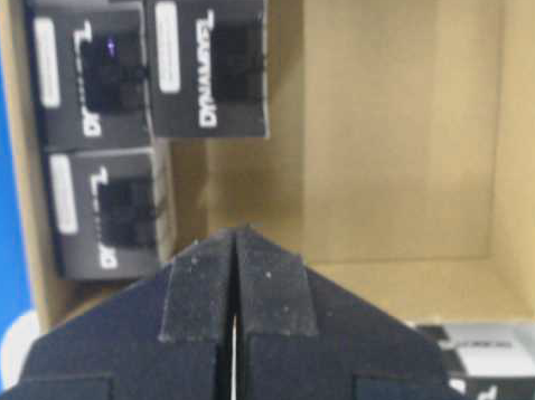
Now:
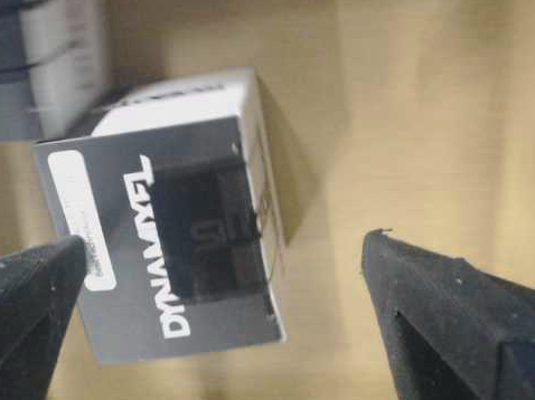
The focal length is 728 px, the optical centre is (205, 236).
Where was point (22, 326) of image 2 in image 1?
on the gripper
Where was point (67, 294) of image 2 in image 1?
on the gripper
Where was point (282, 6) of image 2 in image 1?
out of view
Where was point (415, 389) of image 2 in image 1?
on the gripper
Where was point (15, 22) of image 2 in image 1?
out of view
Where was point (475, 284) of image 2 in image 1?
on the gripper
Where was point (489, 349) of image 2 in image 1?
on the gripper
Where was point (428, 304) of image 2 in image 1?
on the gripper
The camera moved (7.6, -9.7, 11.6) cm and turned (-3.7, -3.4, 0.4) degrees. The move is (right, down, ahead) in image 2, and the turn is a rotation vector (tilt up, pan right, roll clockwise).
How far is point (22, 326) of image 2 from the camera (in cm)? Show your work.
In image 1: it moves with the camera, so can't triangulate
Depth by eye ≈ 11.9 cm
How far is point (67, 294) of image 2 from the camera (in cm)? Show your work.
In image 1: it moves with the camera, so can't triangulate
Depth by eye ≈ 14.3 cm
